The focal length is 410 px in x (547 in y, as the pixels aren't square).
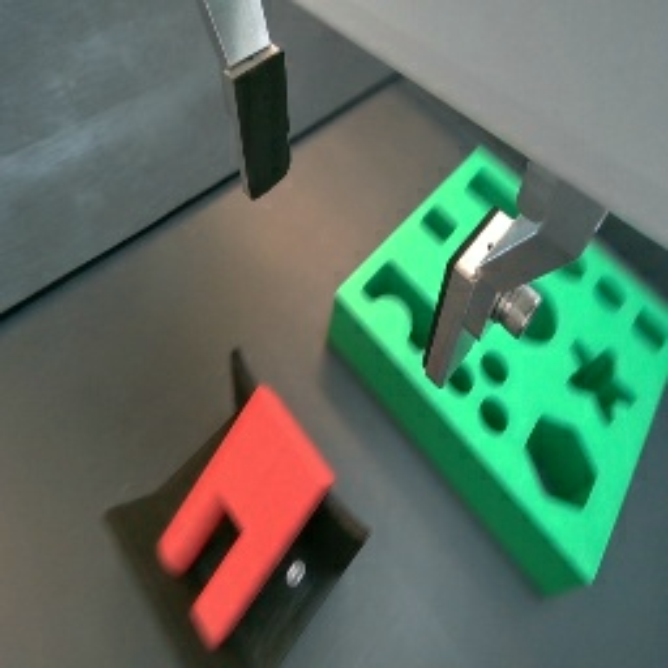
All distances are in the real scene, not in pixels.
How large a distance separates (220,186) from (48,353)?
0.20 metres

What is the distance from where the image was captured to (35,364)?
31.6cm

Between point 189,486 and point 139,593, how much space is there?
2.26 inches

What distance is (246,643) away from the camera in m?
0.25

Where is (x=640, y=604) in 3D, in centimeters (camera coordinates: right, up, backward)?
(23.8, -15.3, -30.6)

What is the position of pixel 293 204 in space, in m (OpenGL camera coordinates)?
(-0.035, 0.102, -0.429)

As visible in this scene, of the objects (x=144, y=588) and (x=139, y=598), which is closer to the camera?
(x=144, y=588)

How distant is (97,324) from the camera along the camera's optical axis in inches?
13.28

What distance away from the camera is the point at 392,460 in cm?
32.6

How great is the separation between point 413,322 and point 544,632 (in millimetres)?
199

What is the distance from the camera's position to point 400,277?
0.35 m

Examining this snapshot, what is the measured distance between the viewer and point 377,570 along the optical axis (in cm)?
29.0

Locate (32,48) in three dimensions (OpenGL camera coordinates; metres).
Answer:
(-0.236, 0.172, -0.324)

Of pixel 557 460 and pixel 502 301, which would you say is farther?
pixel 557 460

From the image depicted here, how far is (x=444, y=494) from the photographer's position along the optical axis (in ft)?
1.05

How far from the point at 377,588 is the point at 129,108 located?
14.46 inches

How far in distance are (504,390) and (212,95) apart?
1.127 ft

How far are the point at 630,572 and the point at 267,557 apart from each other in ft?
0.94

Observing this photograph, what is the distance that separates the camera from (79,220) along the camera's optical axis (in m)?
0.35

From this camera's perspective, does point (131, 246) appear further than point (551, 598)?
Yes

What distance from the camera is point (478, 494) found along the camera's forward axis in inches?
11.91

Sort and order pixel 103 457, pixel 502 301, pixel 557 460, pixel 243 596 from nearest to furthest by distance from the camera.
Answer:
pixel 502 301, pixel 243 596, pixel 103 457, pixel 557 460

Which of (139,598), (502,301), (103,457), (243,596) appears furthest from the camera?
(103,457)
